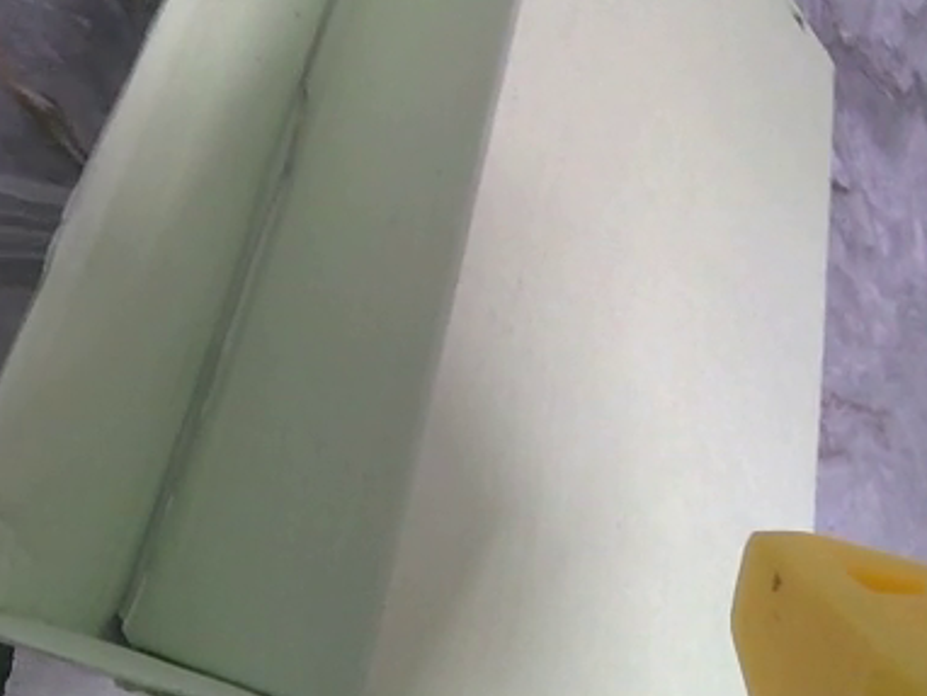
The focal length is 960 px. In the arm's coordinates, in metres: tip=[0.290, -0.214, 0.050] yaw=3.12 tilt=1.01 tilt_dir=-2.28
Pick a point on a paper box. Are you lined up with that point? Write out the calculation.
Paper box: pixel (399, 418)
Spot straight below the gripper: (367, 585)
Offset right in the image ≈ 0.003 m
Offset up in the image ≈ 0.016 m
Image right, in the arm's axes = (cos(yaw), sin(yaw)) = (cos(3.12), sin(3.12)) = (-1.000, 0.022)
Image up, in the arm's axes = (-sin(yaw), cos(yaw)) = (-0.022, -1.000)
Move = offset right · image right + offset up · image up = 0.003 · (-1.000, 0.022) + 0.016 · (-0.022, -1.000) = (-0.003, -0.016) m
Goal = tip + move = (0.290, -0.214) + (-0.003, -0.016) = (0.287, -0.230) m
Length of the move = √((-0.003)² + (-0.016)²) = 0.016 m
Lined up (within 0.02 m)? 0.016 < 0.02, so yes
